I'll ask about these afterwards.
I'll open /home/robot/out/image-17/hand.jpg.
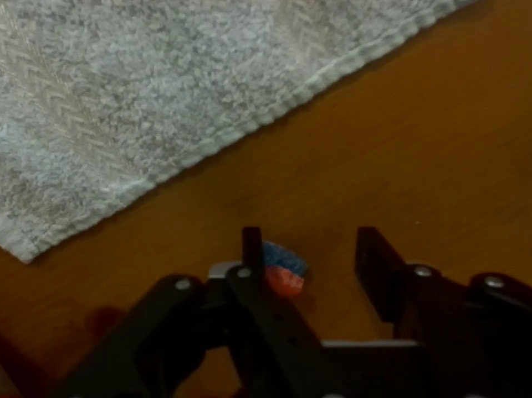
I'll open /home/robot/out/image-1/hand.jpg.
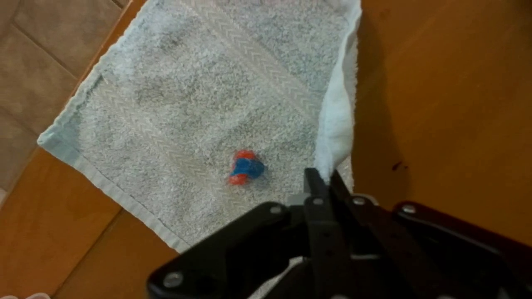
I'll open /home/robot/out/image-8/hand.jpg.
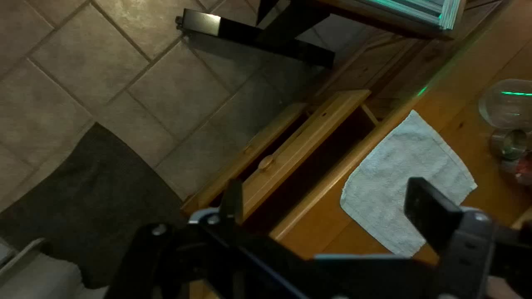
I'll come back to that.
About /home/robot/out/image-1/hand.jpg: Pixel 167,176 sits 24 cm from the camera.
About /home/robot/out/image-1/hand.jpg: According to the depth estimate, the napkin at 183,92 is 22 cm from the camera.
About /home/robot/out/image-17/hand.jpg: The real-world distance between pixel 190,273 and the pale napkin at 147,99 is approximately 8 cm.
